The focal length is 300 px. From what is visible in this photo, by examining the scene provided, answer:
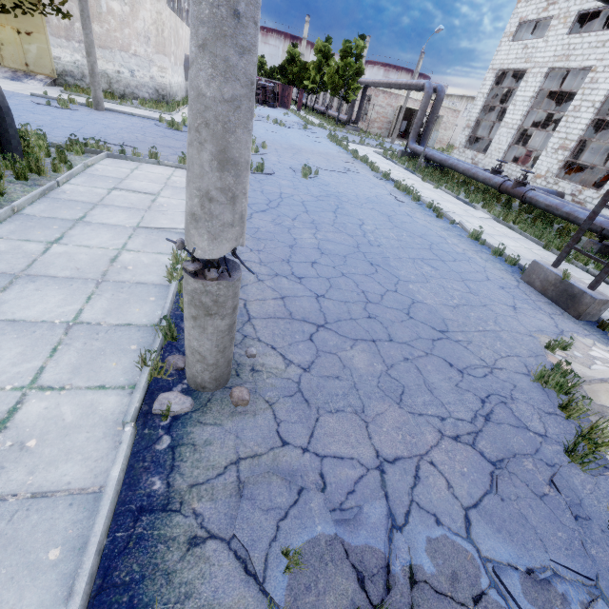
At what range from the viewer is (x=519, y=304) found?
22.5 ft

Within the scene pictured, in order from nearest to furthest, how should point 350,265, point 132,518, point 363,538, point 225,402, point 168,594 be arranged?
point 168,594 → point 132,518 → point 363,538 → point 225,402 → point 350,265

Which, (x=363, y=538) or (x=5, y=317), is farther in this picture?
(x=5, y=317)

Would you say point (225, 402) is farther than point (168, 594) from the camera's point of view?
Yes

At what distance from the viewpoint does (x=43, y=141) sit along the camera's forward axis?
8570 mm

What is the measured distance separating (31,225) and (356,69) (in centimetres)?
4030

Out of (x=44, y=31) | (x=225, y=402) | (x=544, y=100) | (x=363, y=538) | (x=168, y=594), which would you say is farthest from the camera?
(x=544, y=100)

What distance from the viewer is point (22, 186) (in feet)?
21.6

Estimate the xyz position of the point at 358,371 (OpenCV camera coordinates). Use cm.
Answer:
(72, 90, 408)

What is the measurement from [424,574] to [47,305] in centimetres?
497

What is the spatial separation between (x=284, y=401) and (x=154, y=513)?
153 centimetres

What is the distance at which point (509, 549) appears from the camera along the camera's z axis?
267 centimetres

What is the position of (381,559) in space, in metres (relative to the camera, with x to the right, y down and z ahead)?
(0.60, 2.01, 2.39)

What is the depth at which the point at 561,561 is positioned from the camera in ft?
8.70

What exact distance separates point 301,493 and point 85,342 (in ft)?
9.69

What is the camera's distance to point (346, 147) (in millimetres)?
22266

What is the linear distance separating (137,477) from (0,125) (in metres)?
9.21

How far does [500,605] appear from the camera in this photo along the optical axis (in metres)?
2.34

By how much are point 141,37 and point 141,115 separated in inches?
268

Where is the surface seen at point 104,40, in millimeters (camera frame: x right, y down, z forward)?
(-12108, -15962, 18406)

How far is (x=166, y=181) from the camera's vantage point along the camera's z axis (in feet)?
28.7

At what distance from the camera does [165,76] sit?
19.9m

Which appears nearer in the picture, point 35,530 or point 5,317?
point 35,530
